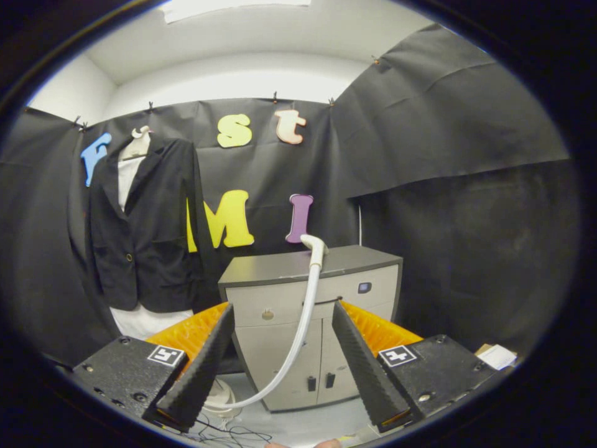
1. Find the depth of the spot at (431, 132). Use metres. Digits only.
0.519
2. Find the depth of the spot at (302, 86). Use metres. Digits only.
1.075
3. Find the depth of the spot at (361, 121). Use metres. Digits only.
0.867
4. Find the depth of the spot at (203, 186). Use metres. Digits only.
0.896
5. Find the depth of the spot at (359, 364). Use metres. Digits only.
0.076
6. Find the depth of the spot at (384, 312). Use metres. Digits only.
0.535
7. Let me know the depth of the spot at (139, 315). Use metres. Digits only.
0.406
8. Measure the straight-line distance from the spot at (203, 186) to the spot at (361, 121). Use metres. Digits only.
0.892
